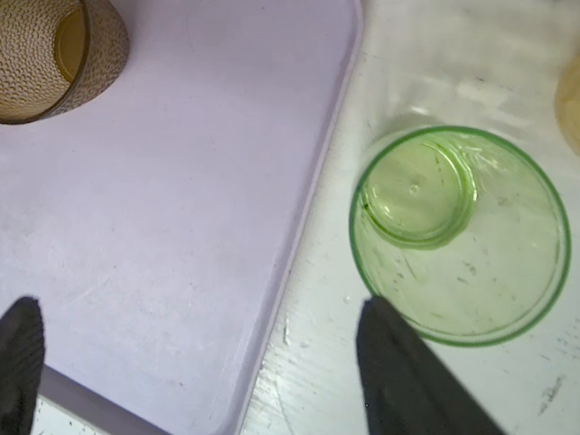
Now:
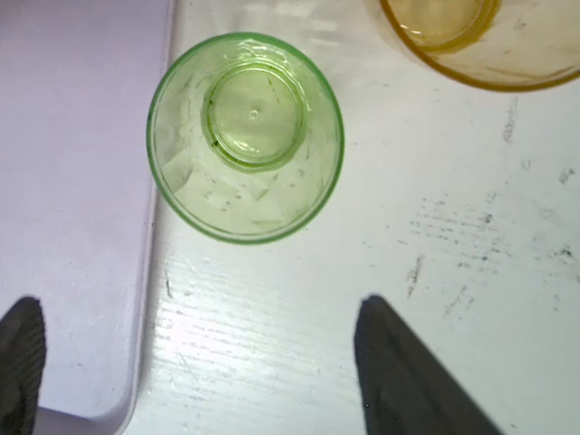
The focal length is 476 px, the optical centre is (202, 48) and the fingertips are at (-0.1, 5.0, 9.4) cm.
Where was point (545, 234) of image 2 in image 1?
out of view
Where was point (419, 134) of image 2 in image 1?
out of view
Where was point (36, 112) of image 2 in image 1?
[185, 130]
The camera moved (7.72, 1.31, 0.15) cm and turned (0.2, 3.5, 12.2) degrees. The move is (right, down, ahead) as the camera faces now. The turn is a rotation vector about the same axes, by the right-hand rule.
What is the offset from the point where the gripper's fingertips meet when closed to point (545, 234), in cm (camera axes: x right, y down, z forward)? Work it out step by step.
Match in image 1: out of view, so can't triangulate
Estimated depth ≈ 22.6 cm
Right of the camera ≈ 16.3 cm
Down from the camera ≈ 8.3 cm
Offset = (right, down, depth) - fingertips = (16.3, 8.3, 22.6) - (-0.1, 5.0, 9.4) = (16.4, 3.3, 13.2) cm
Between the fingers? no
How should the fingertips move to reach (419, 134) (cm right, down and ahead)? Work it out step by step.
Match in image 1: out of view, so can't triangulate
Estimated depth ≈ 23.7 cm
Right of the camera ≈ 10.8 cm
Down from the camera ≈ 4.0 cm
Offset = (right, down, depth) - fingertips = (10.8, 4.0, 23.7) - (-0.1, 5.0, 9.4) = (10.9, -1.0, 14.3) cm
Between the fingers? no
